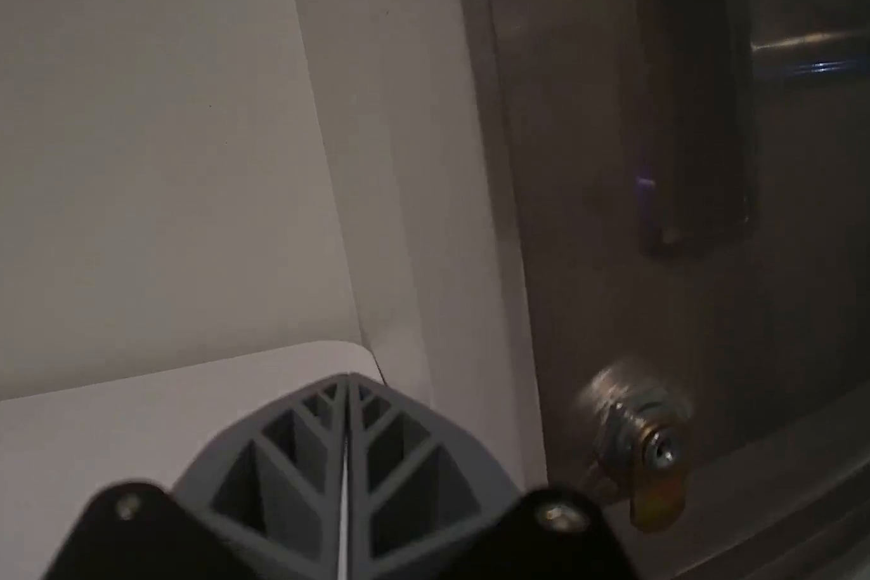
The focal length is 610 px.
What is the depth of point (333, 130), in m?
0.400
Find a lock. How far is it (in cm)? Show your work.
Position in the image: (638, 415)
Edges: (629, 500), (637, 360)
Apparent size = √((637 − 629)² + (500 − 360)²) = 140 px
Physical size ≈ 3.6 cm
Depth = focal length × physical size ÷ apparent size = 610 × 3.6 ÷ 140 = 15.7 cm
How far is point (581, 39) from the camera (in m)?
0.130
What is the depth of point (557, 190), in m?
0.135
